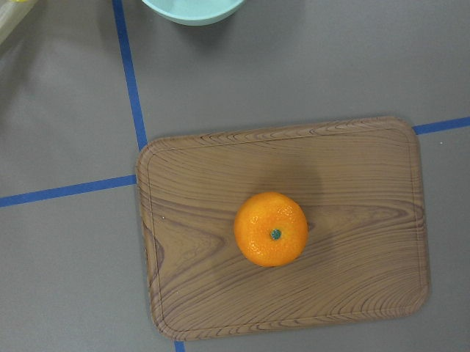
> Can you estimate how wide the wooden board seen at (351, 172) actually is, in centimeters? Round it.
30 centimeters
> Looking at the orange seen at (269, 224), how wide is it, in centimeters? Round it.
7 centimeters
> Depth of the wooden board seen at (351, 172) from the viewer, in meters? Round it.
0.36 meters
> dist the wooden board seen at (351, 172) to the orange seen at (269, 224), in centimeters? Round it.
12 centimeters
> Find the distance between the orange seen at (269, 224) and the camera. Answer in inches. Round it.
12 inches
